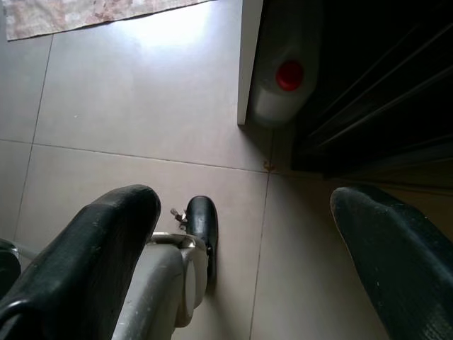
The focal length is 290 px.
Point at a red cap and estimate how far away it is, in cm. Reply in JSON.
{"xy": [290, 74], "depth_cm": 44.5}
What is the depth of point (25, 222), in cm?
70.3
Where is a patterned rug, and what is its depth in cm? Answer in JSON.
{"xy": [30, 18], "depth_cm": 74.8}
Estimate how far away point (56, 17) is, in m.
0.74
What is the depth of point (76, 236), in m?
0.06
